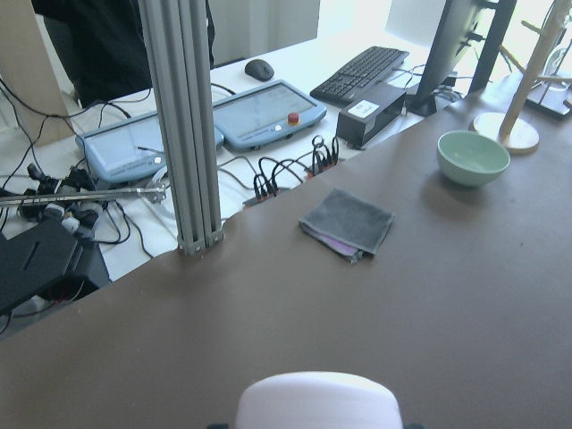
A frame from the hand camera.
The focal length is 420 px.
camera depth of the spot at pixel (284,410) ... 12.9 centimetres
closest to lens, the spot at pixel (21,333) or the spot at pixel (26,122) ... The spot at pixel (21,333)
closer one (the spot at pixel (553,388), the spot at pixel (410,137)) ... The spot at pixel (553,388)
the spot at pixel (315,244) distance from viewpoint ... 67.5 centimetres
